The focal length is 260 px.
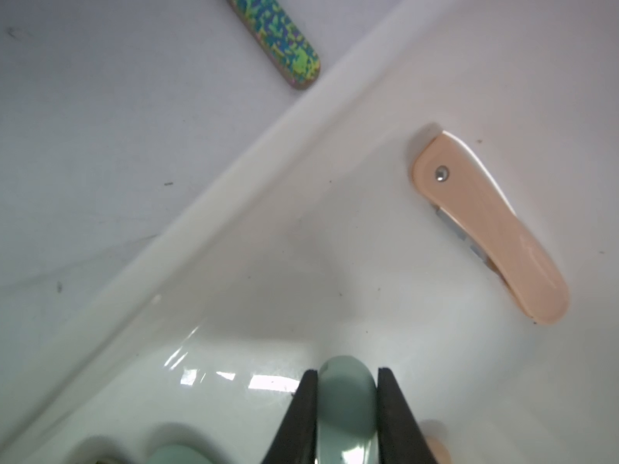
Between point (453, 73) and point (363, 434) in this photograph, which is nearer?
point (363, 434)

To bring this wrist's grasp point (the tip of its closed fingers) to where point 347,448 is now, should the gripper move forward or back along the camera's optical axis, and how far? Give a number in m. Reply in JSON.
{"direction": "back", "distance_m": 0.019}

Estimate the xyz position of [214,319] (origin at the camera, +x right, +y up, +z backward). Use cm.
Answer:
(-3.6, -3.1, -10.3)

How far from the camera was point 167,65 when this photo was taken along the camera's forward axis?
0.092 metres

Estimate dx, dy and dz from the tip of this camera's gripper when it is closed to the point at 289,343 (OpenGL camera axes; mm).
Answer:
(-18, 8, -14)

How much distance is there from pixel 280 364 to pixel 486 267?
3.87 inches

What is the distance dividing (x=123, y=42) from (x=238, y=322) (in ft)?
0.317

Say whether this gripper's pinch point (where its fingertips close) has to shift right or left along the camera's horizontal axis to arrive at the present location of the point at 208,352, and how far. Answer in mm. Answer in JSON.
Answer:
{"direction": "left", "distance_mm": 49}

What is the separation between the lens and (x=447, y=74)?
0.096 m

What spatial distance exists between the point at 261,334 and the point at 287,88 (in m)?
0.088

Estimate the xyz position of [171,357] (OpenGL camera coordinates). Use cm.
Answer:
(-5.1, -4.4, -10.4)

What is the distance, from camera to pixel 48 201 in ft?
0.314

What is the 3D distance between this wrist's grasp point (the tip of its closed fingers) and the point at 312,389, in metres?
0.016

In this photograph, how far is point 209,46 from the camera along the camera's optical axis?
0.092 m

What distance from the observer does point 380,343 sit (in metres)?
0.112

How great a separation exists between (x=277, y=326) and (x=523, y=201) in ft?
0.388

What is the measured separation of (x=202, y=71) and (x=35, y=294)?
9.2cm

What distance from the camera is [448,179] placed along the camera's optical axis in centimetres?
9.8

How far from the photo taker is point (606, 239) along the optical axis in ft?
0.371

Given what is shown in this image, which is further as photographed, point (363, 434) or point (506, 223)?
point (506, 223)

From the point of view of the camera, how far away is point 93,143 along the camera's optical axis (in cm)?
9.4

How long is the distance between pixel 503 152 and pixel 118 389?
17.5 cm

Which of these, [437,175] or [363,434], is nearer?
[363,434]

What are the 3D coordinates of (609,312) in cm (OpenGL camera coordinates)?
(15.7, -4.0, -12.0)

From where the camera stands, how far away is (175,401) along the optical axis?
0.106 m
